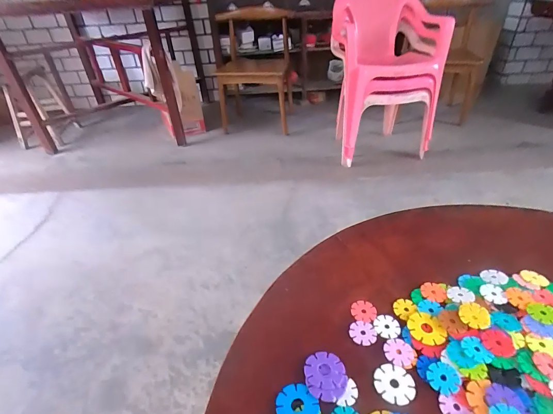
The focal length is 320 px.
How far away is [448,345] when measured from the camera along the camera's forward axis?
365 mm

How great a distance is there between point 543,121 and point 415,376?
2.132m

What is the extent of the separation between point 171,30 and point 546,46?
245.7 cm

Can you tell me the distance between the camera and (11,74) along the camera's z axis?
173.3cm

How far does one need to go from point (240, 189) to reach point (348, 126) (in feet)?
2.191

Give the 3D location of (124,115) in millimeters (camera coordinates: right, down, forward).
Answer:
(-1025, -615, 2138)

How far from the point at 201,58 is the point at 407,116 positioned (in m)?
1.616

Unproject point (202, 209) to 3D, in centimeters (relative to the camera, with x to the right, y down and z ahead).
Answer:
(-33.9, 1.3, 146.7)

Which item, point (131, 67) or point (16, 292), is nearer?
point (16, 292)

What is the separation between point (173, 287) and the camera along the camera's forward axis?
1.128m

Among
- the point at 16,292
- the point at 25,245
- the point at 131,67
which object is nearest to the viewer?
the point at 16,292

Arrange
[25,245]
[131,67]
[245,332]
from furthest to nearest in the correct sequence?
[131,67] > [25,245] > [245,332]

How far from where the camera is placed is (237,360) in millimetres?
371

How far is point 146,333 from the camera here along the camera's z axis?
993 millimetres

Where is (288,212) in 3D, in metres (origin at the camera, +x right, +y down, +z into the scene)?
(0.053, 0.026, 1.385)

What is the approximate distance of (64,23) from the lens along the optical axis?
6.556 feet

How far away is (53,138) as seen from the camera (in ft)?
6.378

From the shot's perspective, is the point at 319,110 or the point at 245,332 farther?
the point at 319,110

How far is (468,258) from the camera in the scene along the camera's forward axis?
481mm

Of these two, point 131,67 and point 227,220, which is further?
point 131,67

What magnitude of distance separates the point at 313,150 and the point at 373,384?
1.754m

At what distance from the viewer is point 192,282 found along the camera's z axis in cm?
113.8

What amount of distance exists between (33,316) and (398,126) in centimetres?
209.2
